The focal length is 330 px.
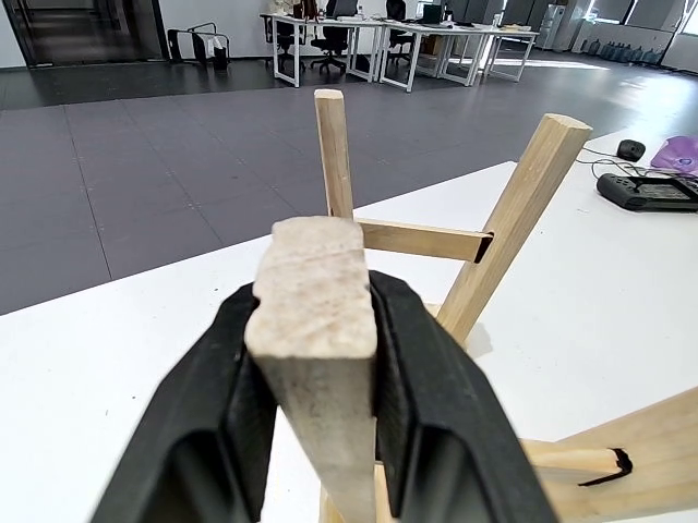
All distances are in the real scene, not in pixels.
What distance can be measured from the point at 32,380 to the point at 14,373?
2.1 cm

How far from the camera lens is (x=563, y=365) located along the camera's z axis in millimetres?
341

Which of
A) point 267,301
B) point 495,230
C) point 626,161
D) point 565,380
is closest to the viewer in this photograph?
point 267,301

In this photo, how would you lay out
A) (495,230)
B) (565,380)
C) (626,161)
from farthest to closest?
(626,161) > (565,380) > (495,230)

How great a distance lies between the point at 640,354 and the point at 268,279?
0.455 metres

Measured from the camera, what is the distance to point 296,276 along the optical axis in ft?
0.239

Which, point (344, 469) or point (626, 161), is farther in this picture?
point (626, 161)

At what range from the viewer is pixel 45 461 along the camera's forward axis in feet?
0.786

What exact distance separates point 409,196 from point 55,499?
1.899 ft

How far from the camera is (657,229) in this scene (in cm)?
58.8

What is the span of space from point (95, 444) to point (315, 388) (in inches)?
11.14

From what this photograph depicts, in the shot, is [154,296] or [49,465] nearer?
[49,465]

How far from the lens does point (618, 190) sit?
0.648 meters

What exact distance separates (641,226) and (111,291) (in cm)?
83.3

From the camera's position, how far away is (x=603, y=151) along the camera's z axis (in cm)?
89.7

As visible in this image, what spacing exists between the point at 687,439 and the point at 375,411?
14.7 cm

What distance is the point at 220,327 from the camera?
0.067 m

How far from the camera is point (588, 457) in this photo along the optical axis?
0.509 ft

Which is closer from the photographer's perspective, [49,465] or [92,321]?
[49,465]

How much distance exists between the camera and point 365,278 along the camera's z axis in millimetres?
73

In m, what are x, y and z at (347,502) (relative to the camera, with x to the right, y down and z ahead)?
(0.001, 0.084, 0.121)

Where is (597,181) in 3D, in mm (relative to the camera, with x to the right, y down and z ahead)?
(564, -207, 737)

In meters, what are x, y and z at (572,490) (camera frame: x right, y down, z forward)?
(0.113, 0.107, 0.163)
